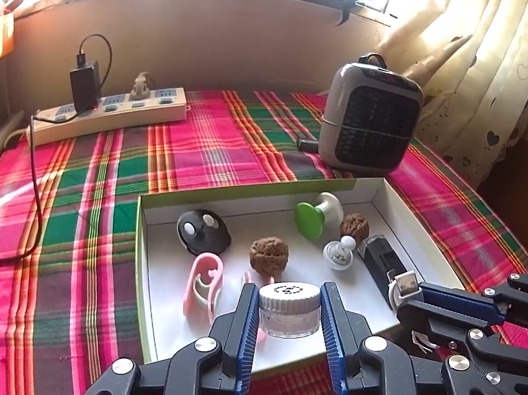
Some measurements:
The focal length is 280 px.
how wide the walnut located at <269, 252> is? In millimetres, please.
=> 29 mm
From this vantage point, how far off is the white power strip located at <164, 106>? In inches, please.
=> 13.1 in
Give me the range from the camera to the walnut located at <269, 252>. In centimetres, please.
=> 19.6 cm
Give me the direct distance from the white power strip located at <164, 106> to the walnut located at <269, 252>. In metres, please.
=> 0.275 m
